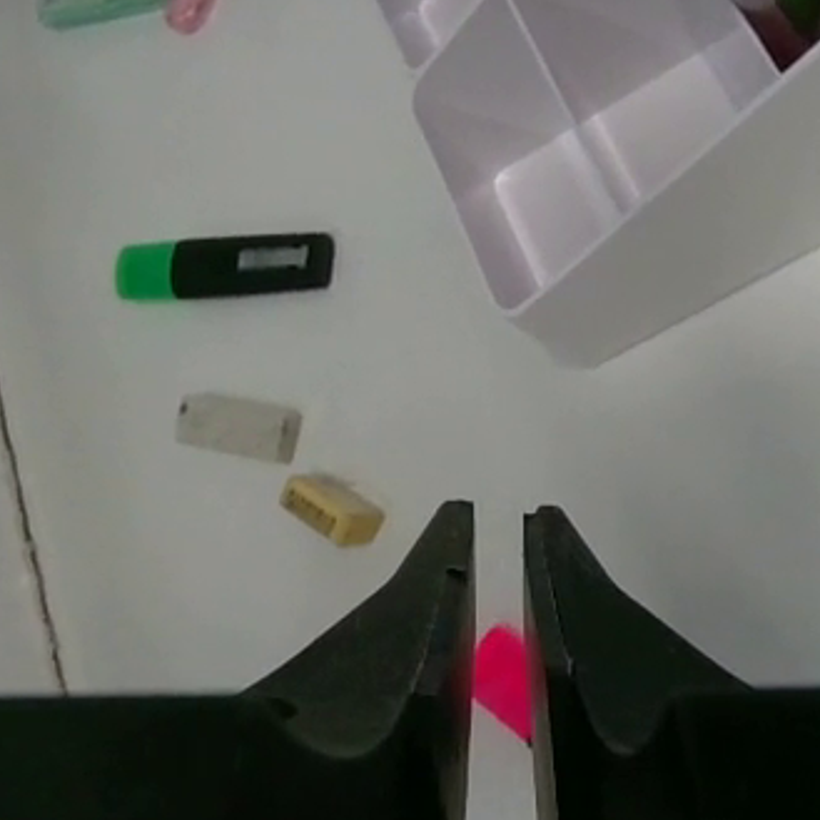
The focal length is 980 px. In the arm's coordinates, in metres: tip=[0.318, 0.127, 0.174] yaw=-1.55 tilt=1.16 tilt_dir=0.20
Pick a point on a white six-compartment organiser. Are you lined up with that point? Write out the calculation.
White six-compartment organiser: pixel (626, 148)
Going straight down, the gripper lands at: (725, 600)
Offset right in the image ≈ -0.025 m
Offset up in the image ≈ 0.167 m
Image right, in the arm's axes = (cos(yaw), sin(yaw)) = (cos(-1.55), sin(-1.55)) = (0.021, -1.000)
Image up, in the arm's axes = (-sin(yaw), cos(yaw)) = (1.000, 0.021)
Move = offset right × image right + offset up × image up = -0.025 × (0.021, -1.000) + 0.167 × (1.000, 0.021) = (0.166, 0.029) m
Target = tip + move = (0.318, 0.127) + (0.166, 0.029) = (0.484, 0.156) m
Distance to move = √(0.166² + 0.029²) = 0.169 m
Lined up (within 0.02 m)? 0.169 ≥ 0.02, so no
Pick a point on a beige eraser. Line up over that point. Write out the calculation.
Beige eraser: pixel (322, 502)
Going straight down, the gripper lands at: (725, 600)
Offset right in the image ≈ -0.141 m
Offset up in the image ≈ 0.039 m
Image right, in the arm's axes = (cos(yaw), sin(yaw)) = (cos(-1.55), sin(-1.55)) = (0.021, -1.000)
Image up, in the arm's axes = (-sin(yaw), cos(yaw)) = (1.000, 0.021)
Move = offset right × image right + offset up × image up = -0.141 × (0.021, -1.000) + 0.039 × (1.000, 0.021) = (0.036, 0.142) m
Target = tip + move = (0.318, 0.127) + (0.036, 0.142) = (0.354, 0.269) m
Distance to move = √(0.036² + 0.142²) = 0.146 m
Lined up before moving (within 0.02 m)? 0.146 ≥ 0.02, so no
